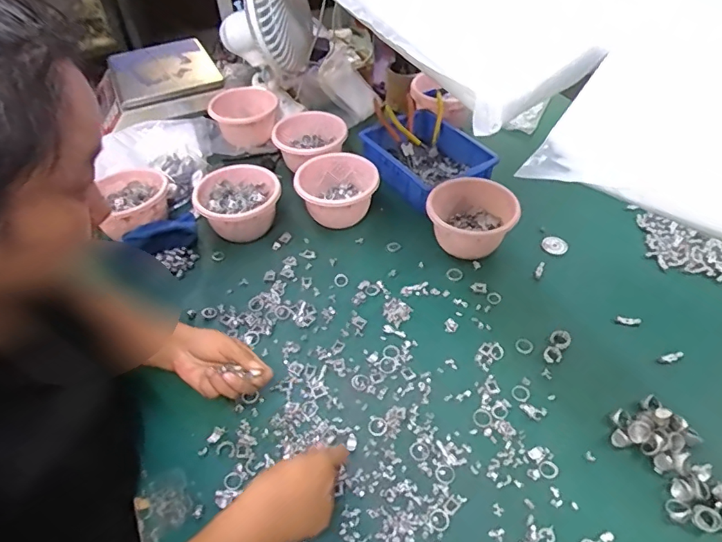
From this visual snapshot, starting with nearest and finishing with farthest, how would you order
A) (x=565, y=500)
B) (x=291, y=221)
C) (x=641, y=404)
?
(x=565, y=500), (x=641, y=404), (x=291, y=221)

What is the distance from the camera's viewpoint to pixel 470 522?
567mm

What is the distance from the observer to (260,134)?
1.05 m

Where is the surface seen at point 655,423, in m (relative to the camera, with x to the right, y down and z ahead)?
(0.369, 0.191, 0.626)

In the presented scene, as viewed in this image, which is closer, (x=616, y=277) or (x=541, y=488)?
(x=541, y=488)

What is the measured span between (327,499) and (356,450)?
14.0cm

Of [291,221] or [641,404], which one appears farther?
[291,221]

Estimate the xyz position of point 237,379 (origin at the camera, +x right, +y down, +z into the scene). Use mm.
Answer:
(-149, 131, 604)

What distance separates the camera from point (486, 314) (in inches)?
30.55

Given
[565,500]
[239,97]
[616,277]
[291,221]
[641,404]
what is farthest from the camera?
[239,97]

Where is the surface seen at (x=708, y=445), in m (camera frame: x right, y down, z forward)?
(0.435, 0.219, 0.626)

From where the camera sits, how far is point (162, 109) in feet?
3.44

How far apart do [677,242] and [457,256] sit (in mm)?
374

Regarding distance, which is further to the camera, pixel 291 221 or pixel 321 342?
pixel 291 221

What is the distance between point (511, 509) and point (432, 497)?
9.1 cm

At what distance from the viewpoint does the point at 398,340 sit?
74.3 cm

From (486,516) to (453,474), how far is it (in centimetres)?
5.8

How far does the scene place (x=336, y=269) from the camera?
0.84 metres

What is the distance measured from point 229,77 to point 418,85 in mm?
463

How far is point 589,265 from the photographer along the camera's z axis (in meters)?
0.84

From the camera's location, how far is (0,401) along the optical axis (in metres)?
0.43

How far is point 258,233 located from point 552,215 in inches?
21.17

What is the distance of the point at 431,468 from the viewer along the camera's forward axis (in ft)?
2.01
